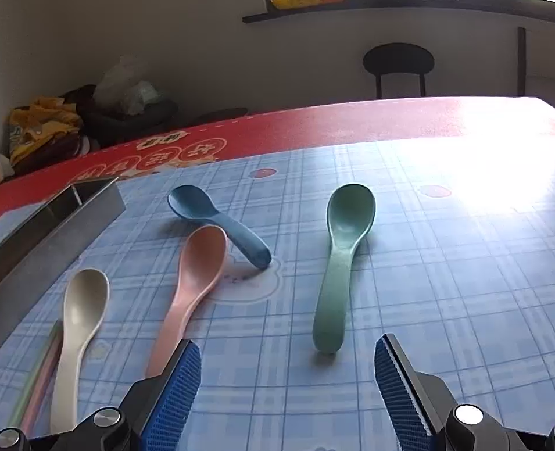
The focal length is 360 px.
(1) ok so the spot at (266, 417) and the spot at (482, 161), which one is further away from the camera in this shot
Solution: the spot at (482, 161)
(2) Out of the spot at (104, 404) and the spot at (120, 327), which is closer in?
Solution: the spot at (104, 404)
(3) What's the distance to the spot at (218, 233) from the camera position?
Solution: 26.0 centimeters
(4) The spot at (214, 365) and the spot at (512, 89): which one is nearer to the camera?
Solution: the spot at (214, 365)
